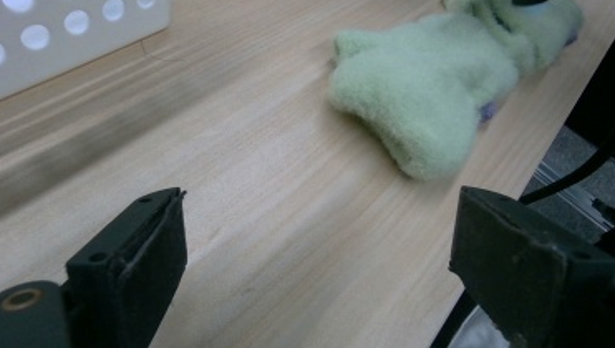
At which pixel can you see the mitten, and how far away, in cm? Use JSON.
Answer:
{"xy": [421, 82], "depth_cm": 15.7}

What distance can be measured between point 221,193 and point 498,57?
0.167 meters

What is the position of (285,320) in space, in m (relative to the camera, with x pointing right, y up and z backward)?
(-0.007, -0.049, -0.118)

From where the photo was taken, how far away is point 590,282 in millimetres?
61

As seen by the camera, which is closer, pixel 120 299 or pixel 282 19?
pixel 120 299

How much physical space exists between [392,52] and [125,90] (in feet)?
0.393

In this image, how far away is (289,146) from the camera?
6.08 inches

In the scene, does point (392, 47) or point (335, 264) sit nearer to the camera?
point (335, 264)

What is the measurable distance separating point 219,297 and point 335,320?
4.0cm

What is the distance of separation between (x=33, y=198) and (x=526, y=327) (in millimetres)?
141

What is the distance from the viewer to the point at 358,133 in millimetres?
170

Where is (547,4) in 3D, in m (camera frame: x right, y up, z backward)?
(0.149, 0.105, -0.230)

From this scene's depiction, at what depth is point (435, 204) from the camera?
0.530 feet

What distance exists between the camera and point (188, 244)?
0.121 m

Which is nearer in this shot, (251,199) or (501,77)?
(251,199)

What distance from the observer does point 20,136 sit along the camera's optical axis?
0.402 ft

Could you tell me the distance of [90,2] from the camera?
0.125 m

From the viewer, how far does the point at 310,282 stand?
0.416ft
